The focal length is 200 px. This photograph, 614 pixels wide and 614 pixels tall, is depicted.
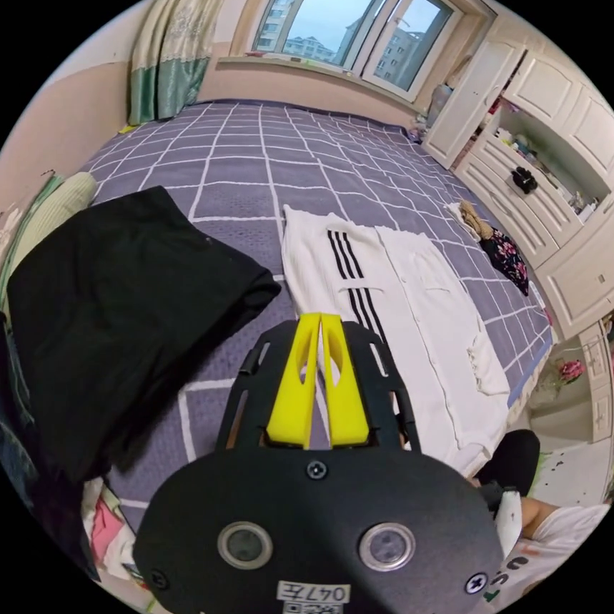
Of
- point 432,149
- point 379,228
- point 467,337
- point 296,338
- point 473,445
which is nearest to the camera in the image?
point 296,338

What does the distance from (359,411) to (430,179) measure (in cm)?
138.1

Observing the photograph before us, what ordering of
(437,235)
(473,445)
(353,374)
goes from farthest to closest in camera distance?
(437,235) → (473,445) → (353,374)

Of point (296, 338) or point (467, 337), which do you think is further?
point (467, 337)

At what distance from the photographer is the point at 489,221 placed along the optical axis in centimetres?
89.9

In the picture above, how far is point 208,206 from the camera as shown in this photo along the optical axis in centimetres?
37.2

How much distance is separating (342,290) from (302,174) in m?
0.42

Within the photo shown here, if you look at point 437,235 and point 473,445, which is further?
point 437,235

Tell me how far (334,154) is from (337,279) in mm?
684

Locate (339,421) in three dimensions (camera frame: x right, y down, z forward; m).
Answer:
(0.011, 0.040, 0.063)

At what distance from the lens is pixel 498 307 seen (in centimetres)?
51.8

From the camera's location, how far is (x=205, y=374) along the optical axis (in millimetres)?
234

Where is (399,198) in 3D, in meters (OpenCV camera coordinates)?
(0.346, -0.416, 0.647)

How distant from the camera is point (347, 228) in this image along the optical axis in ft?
1.39

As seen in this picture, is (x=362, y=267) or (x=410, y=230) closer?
(x=362, y=267)

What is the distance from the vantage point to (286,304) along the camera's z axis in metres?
0.31

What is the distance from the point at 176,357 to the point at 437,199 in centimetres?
112.2

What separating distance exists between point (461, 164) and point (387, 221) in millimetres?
1300

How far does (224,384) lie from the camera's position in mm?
235

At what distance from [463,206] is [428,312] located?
30.98 inches

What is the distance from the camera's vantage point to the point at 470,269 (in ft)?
1.83

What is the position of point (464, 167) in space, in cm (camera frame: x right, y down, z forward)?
(113.0, -104.5, 97.1)

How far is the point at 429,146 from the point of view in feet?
3.82
